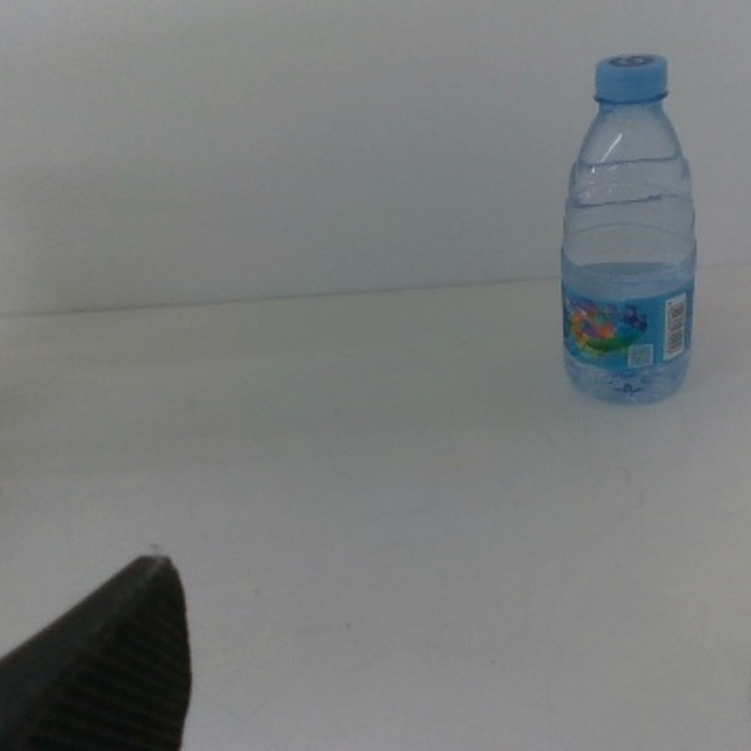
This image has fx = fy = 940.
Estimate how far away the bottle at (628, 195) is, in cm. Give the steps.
Real span ≈ 16.5 cm
Endpoints: (628, 57), (628, 401)
Apparent span = 401 - 57 = 344 px
Distance = focal length × real span / apparent span = 940 × 16.5 / 344 = 45.1 cm
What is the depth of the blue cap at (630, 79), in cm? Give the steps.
Real span ≈ 3.1 cm
Endpoints: (595, 79), (666, 79)
Apparent span = 666 - 595 = 71 px
Distance = focal length × real span / apparent span = 940 × 3.1 / 71 = 41.0 cm
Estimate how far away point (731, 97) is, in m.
0.573
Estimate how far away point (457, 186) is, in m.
0.608
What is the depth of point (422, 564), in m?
0.389
